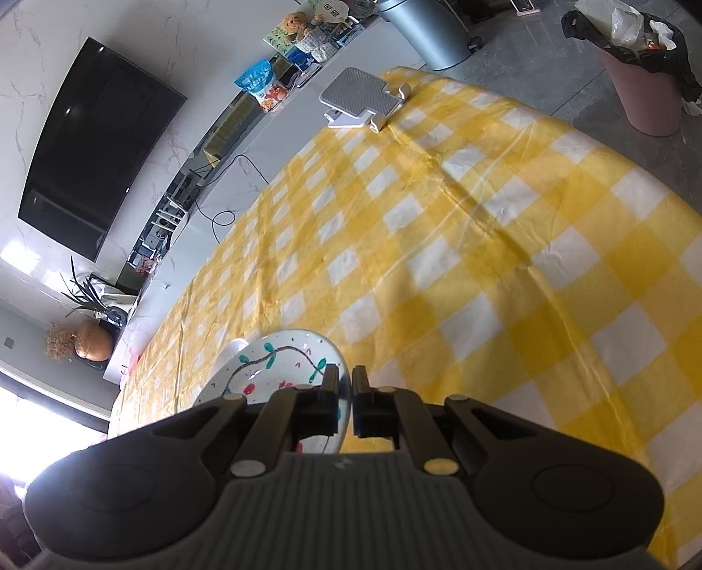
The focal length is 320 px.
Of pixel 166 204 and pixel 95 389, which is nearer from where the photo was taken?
pixel 166 204

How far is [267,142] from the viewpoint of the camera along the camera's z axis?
1.35 meters

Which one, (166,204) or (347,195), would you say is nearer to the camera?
(347,195)

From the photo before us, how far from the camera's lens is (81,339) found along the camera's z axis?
188.9 centimetres

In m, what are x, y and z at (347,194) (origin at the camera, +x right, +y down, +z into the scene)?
(0.002, -0.100, 0.315)

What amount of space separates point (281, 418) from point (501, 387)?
0.358 feet

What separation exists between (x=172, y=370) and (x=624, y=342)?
0.56 metres

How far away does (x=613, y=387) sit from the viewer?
10.0cm

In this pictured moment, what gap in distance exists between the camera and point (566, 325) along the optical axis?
0.13 metres

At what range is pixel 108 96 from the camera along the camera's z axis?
1.06m

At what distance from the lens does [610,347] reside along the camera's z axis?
0.11 metres

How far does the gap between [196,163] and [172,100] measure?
16.98 inches

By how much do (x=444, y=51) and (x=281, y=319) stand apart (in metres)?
1.32

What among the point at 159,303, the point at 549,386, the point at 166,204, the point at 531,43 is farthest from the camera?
the point at 159,303

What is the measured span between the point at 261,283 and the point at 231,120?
1529mm

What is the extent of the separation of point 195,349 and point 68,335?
251.1 centimetres

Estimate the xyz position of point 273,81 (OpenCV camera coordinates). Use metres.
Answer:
(-0.347, -1.028, 1.317)

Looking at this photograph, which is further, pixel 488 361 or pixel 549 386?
pixel 488 361

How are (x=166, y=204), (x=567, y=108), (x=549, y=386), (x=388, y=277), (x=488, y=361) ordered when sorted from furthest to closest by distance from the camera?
1. (x=166, y=204)
2. (x=567, y=108)
3. (x=388, y=277)
4. (x=488, y=361)
5. (x=549, y=386)

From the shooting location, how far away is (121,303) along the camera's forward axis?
1899 millimetres

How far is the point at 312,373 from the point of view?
172 millimetres

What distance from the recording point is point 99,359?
2020 mm

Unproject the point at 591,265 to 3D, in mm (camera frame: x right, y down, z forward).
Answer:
(120, -15, 128)
